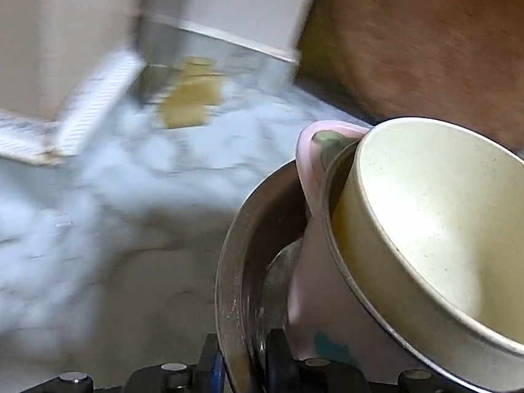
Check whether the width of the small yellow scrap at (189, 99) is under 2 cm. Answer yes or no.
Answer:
no
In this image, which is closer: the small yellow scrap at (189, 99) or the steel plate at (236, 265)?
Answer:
the steel plate
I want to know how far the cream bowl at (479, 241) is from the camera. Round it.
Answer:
18 cm
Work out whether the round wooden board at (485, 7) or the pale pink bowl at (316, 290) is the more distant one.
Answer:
the round wooden board
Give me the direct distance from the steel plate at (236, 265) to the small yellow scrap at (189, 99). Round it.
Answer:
33 cm
